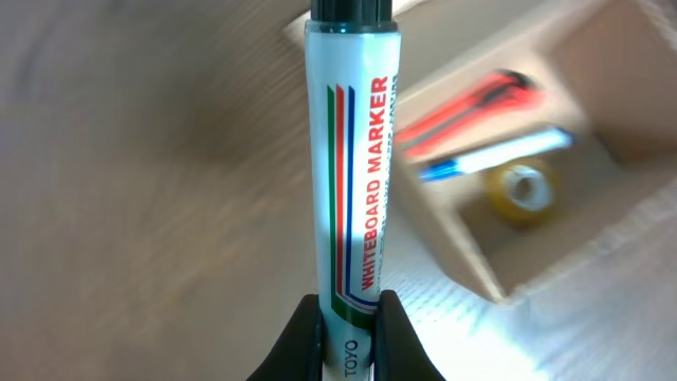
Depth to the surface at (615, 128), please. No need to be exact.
Somewhere near 29 centimeters.
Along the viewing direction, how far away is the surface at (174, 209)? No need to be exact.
31 centimeters, roughly.
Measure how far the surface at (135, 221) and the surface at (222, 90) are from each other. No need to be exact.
Roughly 14 centimeters.
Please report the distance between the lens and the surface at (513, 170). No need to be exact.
It's roughly 30 centimeters from the lens.
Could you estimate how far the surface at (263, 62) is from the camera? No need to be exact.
Looks like 32 centimeters.
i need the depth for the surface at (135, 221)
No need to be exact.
31 centimeters from the camera.
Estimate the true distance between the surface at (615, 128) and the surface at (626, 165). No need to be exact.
Around 4 centimeters, point to point.
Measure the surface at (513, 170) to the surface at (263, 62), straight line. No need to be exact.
Around 25 centimeters, point to point.
